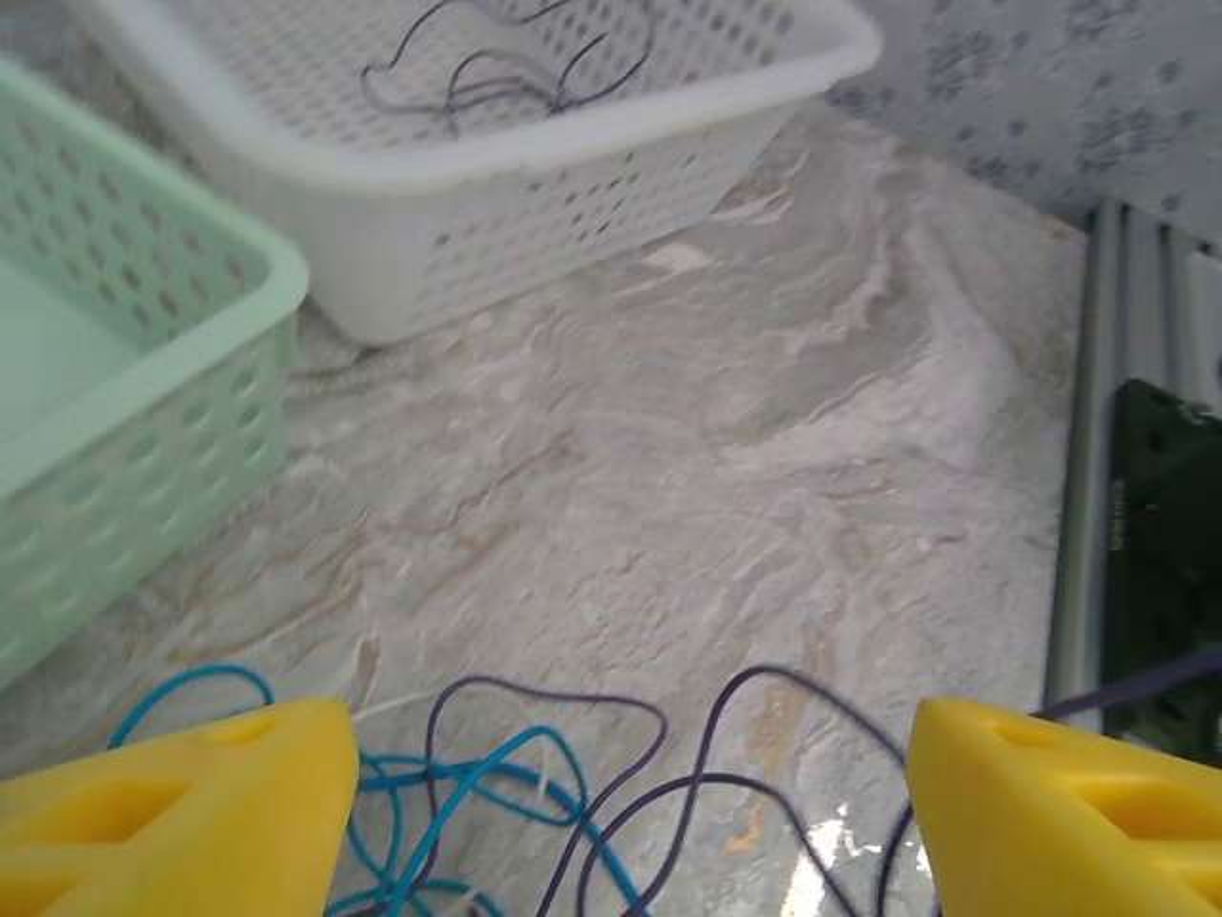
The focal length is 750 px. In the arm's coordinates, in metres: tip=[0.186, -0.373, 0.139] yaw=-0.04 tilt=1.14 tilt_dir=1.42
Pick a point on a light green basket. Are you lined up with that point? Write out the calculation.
Light green basket: at (149, 300)
Spot straight below the gripper: (512, 901)
Gap right in the image ~ -0.128 m
Gap up in the image ~ 0.145 m
Image right, in the arm's axes = (cos(yaw), sin(yaw)) = (cos(-0.04), sin(-0.04)) = (0.999, -0.040)
Image up, in the arm's axes = (-sin(yaw), cos(yaw)) = (0.040, 0.999)
Move = gap right * image right + gap up * image up = -0.128 * (0.999, -0.040) + 0.145 * (0.040, 0.999) = (-0.122, 0.150) m
New position = tip + move = (0.186, -0.373) + (-0.122, 0.150) = (0.064, -0.223) m
Distance to move = sqrt((-0.122)**2 + 0.150**2) = 0.193 m
Lined up (within 0.02 m)? 0.193 >= 0.02, so no
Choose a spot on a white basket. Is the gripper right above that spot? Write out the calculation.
White basket: at (422, 224)
Spot straight below the gripper: (512, 901)
Gap right in the image ~ -0.050 m
Gap up in the image ~ 0.150 m
Image right, in the arm's axes = (cos(yaw), sin(yaw)) = (cos(-0.04), sin(-0.04)) = (0.999, -0.040)
Image up, in the arm's axes = (-sin(yaw), cos(yaw)) = (0.040, 0.999)
Move = gap right * image right + gap up * image up = -0.050 * (0.999, -0.040) + 0.150 * (0.040, 0.999) = (-0.044, 0.152) m
New position = tip + move = (0.186, -0.373) + (-0.044, 0.152) = (0.142, -0.221) m
Distance to move = sqrt((-0.044)**2 + 0.152**2) = 0.158 m
Lined up (within 0.02 m)? 0.158 >= 0.02, so no
